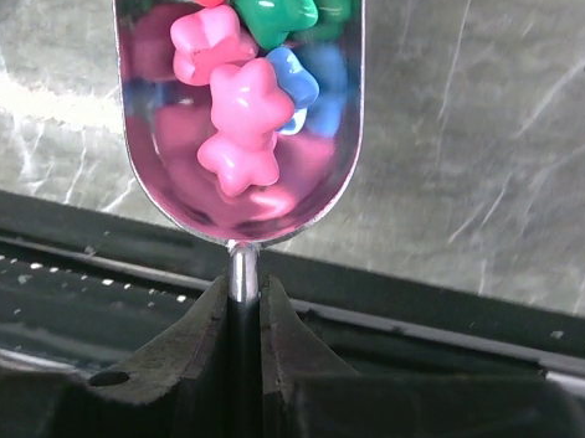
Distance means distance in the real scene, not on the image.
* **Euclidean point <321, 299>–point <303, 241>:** 3.7 cm
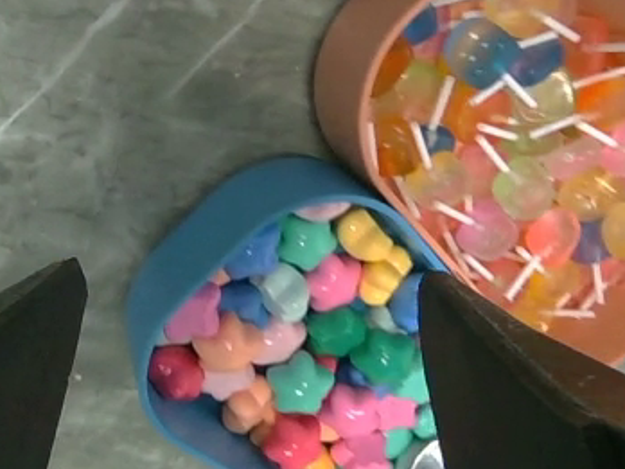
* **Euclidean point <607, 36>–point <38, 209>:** 20.1 cm
